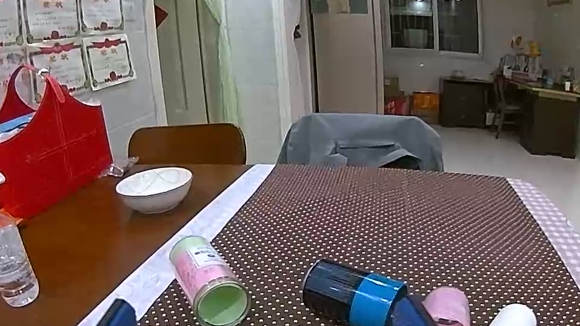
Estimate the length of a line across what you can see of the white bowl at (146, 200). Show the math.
True span ≈ 15.1 cm
Edges: (119, 196), (190, 186)
Apparent span = √((190 - 119)² + (196 - 186)²) = 72 px
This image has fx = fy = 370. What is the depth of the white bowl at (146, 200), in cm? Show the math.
Distance = focal length × true span / apparent span = 370 × 15.1 / 72 = 77.6 cm
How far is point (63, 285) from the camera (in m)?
0.524
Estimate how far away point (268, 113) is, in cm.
254.1
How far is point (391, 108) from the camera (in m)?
4.643
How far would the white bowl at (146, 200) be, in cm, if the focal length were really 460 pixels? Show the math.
Distance = focal length × true span / apparent span = 460 × 15.1 / 72 = 96.5 cm
